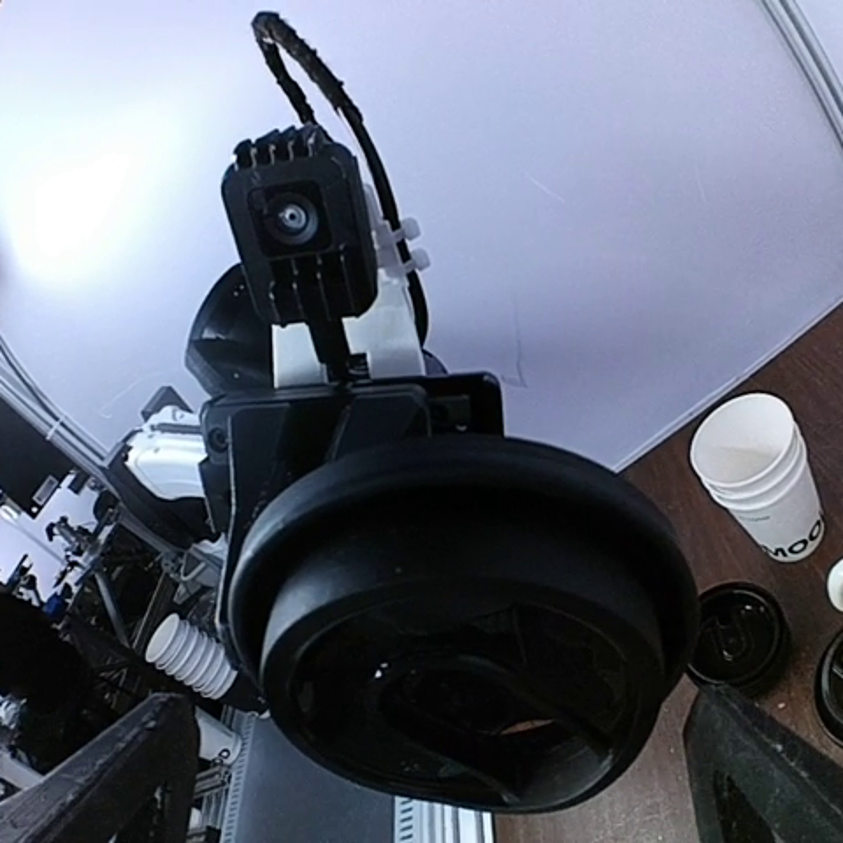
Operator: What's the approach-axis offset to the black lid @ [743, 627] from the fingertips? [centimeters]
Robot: The black lid @ [743, 627] is 23.9 cm ahead.
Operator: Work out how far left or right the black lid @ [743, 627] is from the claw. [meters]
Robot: About 0.237 m to the right, I think.
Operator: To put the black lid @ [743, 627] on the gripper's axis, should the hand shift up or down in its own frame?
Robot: It's down in the gripper's frame.
